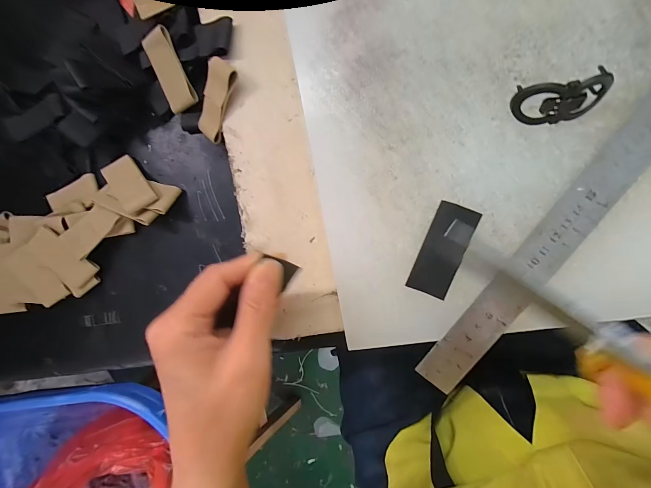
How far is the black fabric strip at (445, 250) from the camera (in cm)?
19.5
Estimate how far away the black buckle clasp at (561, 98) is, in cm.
17.0
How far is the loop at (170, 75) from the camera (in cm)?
26.1
